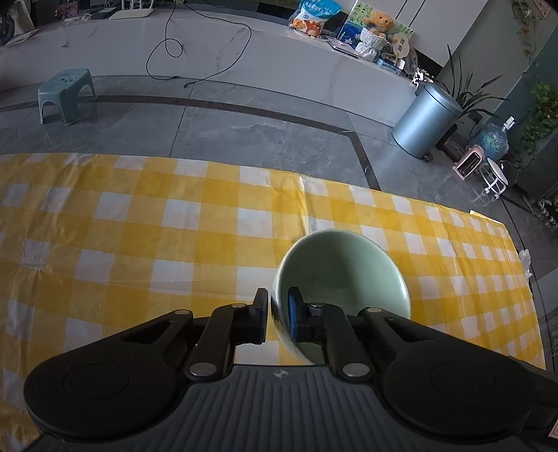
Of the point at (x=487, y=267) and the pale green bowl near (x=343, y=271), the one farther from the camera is the point at (x=487, y=267).
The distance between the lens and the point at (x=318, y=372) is 6 cm.
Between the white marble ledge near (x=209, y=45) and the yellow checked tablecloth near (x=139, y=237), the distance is 108 cm.
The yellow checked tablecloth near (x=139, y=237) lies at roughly 18 cm from the camera.
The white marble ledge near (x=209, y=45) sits 87 cm from the camera.
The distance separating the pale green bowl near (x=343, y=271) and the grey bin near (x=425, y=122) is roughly 129 cm.
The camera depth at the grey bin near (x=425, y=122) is 109 cm.
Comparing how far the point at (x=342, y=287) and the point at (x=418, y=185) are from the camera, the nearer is the point at (x=342, y=287).
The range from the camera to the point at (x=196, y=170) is 23 cm.
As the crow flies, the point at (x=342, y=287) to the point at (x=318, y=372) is 13 cm.
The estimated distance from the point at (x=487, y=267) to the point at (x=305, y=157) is 74 cm.
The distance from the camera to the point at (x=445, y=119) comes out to 102 cm.
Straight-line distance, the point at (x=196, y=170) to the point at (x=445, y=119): 131 cm.
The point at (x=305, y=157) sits 93 cm from the camera.
